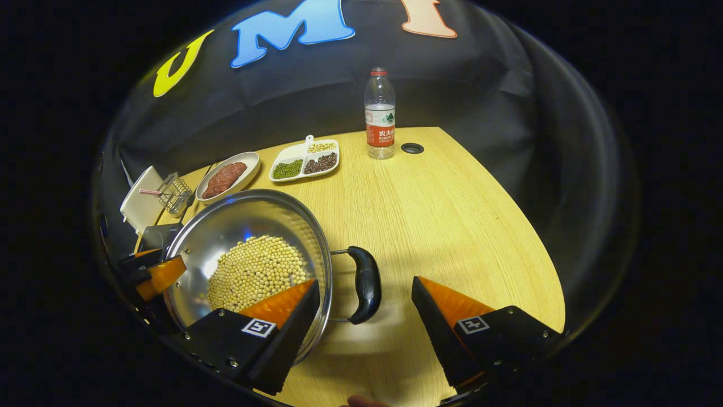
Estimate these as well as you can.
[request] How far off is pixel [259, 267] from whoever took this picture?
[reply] About 0.207 meters.
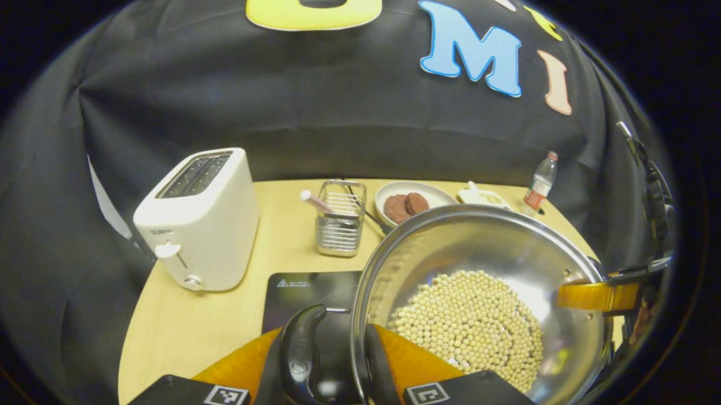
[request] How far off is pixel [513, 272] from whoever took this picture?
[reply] About 0.244 meters.
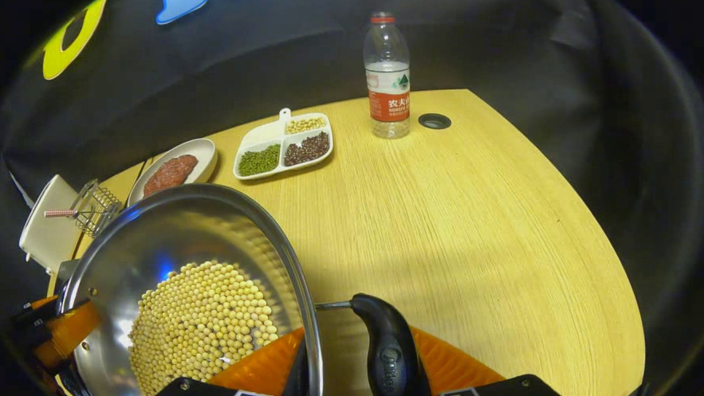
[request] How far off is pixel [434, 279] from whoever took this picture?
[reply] About 0.215 meters.
